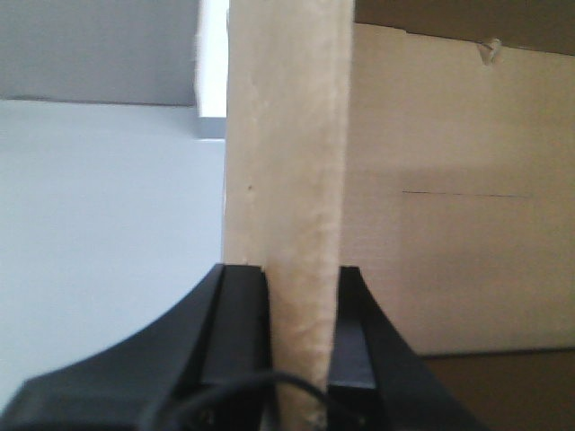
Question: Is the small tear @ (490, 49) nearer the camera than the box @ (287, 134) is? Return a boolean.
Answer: false

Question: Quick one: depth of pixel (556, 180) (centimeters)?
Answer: about 39 centimeters

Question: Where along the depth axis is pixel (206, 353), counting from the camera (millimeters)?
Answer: about 77 millimeters

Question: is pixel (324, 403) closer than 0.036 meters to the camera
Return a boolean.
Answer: false

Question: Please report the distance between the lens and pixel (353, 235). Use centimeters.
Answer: about 35 centimeters

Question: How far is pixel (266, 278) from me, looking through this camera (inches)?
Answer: about 4 inches

